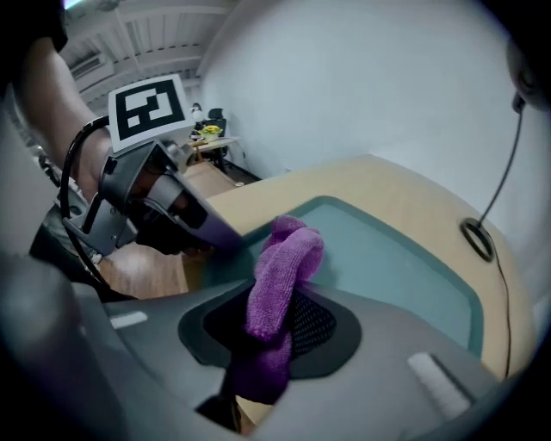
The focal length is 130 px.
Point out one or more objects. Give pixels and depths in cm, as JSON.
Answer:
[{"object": "cloth", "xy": [288, 251], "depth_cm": 9.5}]

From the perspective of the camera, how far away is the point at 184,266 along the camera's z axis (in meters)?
0.140

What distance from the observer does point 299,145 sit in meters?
1.062

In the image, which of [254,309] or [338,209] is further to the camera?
[338,209]

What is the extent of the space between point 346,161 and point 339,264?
0.497m

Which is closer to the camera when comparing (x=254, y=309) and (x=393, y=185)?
(x=254, y=309)

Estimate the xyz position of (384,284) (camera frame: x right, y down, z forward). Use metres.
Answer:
(0.129, 0.079, 0.115)

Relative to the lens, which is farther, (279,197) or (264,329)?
(279,197)

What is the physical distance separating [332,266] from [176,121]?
205 millimetres

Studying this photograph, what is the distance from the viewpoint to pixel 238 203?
24.4 cm

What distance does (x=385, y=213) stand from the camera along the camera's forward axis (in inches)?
8.31

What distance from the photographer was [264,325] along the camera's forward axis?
74mm

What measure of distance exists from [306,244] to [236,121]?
91.72 inches

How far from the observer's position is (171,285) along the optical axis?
4.80 inches

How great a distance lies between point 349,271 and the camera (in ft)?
0.437

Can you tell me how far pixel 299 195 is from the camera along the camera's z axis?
0.263 meters

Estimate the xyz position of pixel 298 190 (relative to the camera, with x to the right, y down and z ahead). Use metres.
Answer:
(0.052, -0.058, 0.278)

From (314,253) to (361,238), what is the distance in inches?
4.56
